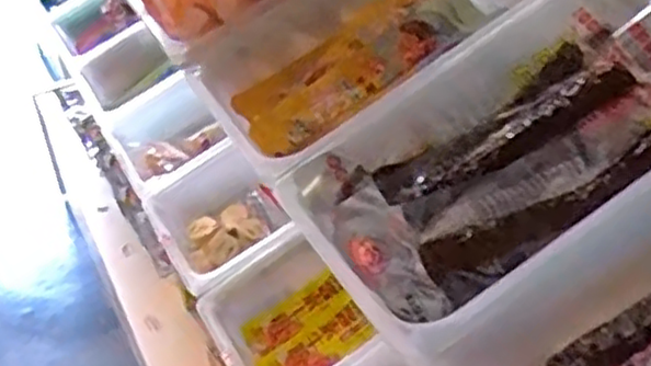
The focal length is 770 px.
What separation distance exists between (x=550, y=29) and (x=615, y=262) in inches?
8.14

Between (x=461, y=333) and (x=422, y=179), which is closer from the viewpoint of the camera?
(x=461, y=333)

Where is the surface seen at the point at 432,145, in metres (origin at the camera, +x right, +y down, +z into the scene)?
(0.081, -0.029, 0.585)

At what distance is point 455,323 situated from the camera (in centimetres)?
45.0

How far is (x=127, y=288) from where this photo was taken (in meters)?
1.284

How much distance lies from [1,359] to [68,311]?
6.70 inches

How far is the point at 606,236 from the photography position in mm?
459

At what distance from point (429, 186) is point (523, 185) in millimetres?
63

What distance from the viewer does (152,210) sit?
1017 mm

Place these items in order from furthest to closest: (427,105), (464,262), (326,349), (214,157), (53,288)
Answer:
(53,288) → (214,157) → (326,349) → (427,105) → (464,262)

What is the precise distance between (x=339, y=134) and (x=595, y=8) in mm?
219

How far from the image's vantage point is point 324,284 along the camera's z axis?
3.071ft

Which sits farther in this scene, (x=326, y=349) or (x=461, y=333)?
(x=326, y=349)

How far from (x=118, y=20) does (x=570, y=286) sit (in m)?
0.989

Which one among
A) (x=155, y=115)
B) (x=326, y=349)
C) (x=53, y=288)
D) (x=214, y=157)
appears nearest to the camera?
(x=326, y=349)

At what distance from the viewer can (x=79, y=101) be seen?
155.9 cm

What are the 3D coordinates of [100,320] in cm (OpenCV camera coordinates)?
(-46.1, 28.2, 156.0)

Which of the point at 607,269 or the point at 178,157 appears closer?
the point at 607,269

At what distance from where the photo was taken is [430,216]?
1.692ft

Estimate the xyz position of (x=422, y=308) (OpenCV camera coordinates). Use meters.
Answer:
(0.062, 0.081, 0.498)

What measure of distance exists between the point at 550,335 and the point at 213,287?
49.8 cm

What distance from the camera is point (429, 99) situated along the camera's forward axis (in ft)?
1.916

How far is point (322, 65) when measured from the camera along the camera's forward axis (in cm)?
70.5
